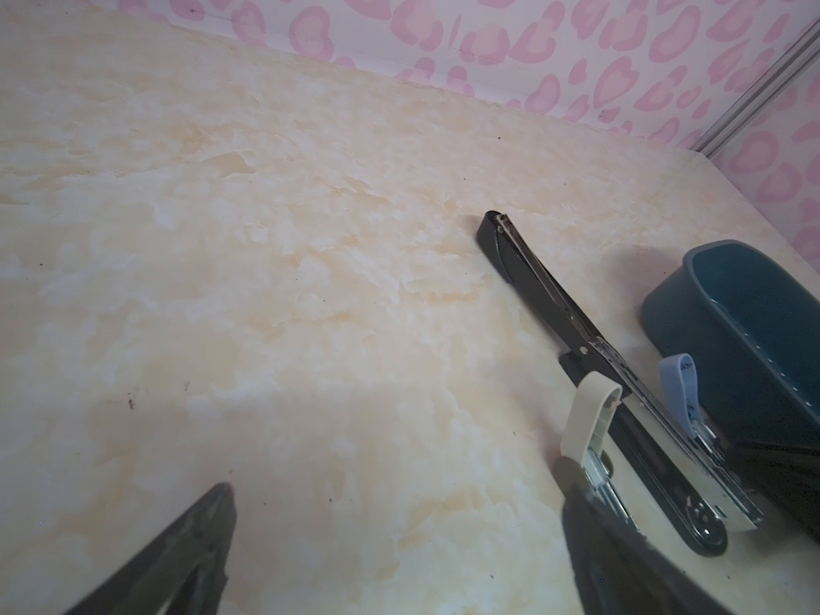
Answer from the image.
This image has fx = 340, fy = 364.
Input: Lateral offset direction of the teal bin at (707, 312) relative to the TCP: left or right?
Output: right
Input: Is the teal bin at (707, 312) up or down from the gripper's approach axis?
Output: down
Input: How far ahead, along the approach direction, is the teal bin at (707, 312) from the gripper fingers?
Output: about 0.193 metres
